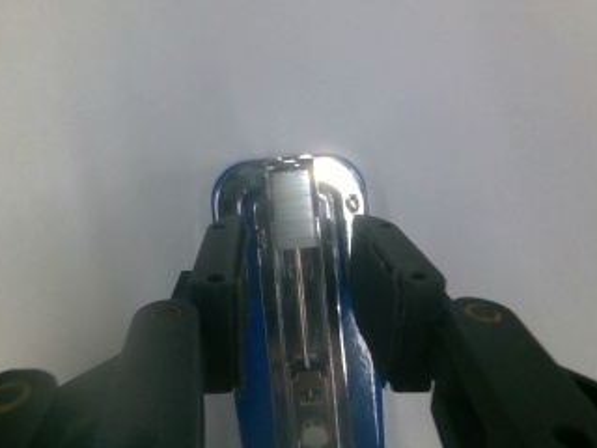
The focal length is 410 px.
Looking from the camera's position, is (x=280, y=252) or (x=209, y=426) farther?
(x=209, y=426)

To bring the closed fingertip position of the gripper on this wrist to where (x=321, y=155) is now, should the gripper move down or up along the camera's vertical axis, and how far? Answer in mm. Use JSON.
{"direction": "up", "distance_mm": 33}

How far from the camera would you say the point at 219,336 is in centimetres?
7.5

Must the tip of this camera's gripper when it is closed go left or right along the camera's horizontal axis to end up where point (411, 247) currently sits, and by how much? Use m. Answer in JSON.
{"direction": "right", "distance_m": 0.025}

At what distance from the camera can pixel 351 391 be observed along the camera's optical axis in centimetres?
13.2

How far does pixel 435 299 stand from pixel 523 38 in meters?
0.144

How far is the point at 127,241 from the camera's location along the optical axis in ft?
0.505

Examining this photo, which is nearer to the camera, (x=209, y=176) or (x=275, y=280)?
(x=275, y=280)

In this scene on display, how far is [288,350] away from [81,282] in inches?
3.44

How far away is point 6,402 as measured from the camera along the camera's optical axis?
0.166 feet

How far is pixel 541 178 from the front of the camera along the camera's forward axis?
0.543 ft

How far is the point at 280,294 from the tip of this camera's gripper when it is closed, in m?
0.022

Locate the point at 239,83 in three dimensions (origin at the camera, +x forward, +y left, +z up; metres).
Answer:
(0.161, 0.024, 0.057)

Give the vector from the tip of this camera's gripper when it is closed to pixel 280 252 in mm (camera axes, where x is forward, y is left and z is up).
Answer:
(15, 4, -3)

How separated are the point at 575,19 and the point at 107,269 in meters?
0.210

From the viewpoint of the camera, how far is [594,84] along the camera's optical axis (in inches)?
6.65

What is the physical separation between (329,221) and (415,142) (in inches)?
2.29

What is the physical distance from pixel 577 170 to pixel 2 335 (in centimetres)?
23.3

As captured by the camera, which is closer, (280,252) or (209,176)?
(280,252)

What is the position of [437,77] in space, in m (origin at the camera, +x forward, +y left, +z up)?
(0.166, -0.055, 0.058)

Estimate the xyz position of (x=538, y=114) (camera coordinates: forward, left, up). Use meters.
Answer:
(0.167, -0.093, 0.043)

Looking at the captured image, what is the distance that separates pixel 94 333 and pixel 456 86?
0.172m

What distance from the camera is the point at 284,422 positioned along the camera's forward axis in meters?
0.127

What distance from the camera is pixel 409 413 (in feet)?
0.513

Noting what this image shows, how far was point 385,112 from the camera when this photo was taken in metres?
0.164
